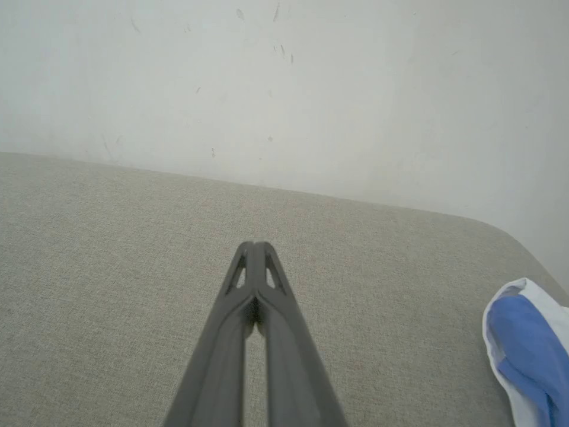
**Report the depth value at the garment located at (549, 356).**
8.0 in

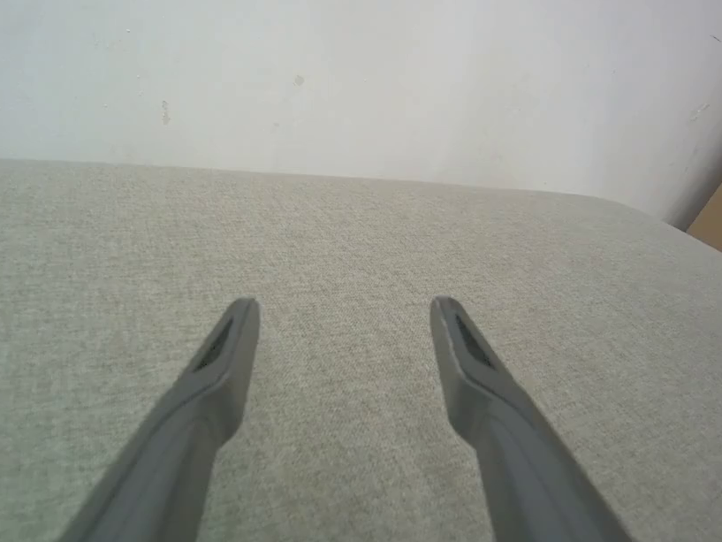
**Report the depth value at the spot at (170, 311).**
6.1 in

